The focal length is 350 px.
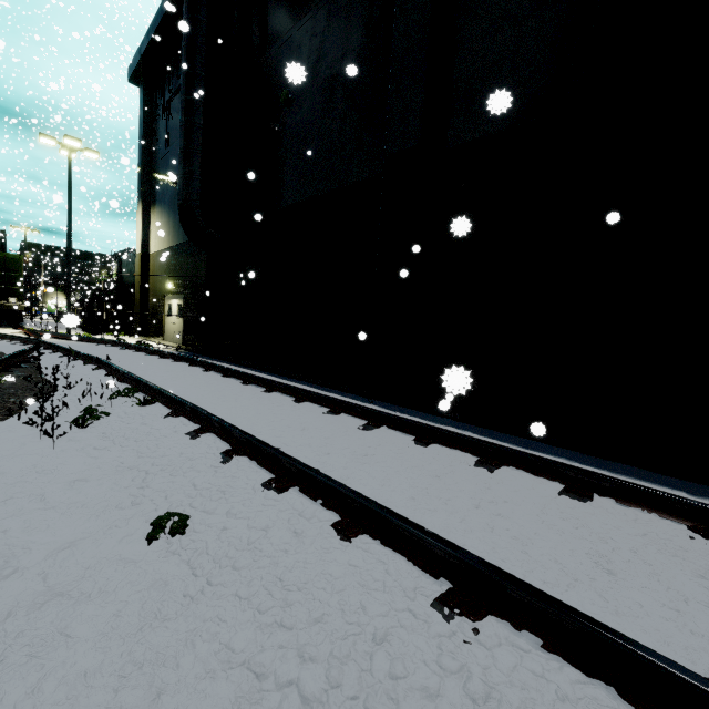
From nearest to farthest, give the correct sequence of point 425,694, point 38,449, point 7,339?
point 425,694, point 38,449, point 7,339

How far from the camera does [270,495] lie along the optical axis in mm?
2766

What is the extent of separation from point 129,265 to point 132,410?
108 ft

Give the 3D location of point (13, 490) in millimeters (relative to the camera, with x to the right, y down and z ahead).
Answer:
(-2731, 1088, 2842)

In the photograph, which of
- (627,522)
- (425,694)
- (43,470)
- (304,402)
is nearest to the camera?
(425,694)

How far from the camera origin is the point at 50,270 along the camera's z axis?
78.6 meters

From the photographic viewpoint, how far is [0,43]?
232 inches

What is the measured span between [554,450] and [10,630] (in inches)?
213

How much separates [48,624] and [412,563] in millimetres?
1825

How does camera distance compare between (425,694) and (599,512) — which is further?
(599,512)

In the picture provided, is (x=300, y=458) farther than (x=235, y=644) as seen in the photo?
Yes

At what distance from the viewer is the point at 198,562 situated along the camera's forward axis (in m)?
2.13

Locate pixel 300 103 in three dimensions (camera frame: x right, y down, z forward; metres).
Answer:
(-1.56, -7.28, 10.28)

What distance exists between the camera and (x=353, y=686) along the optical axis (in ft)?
4.65

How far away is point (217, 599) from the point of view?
1.85 m

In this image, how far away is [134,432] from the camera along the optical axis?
4219 mm

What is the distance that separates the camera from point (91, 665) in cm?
148

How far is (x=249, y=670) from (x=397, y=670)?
619mm

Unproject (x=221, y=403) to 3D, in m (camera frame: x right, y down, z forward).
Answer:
(-2.14, 0.79, 5.68)

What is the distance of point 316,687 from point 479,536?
1440mm

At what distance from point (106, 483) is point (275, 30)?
14341 millimetres

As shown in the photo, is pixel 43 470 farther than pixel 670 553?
Yes

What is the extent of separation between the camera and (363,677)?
1458 millimetres
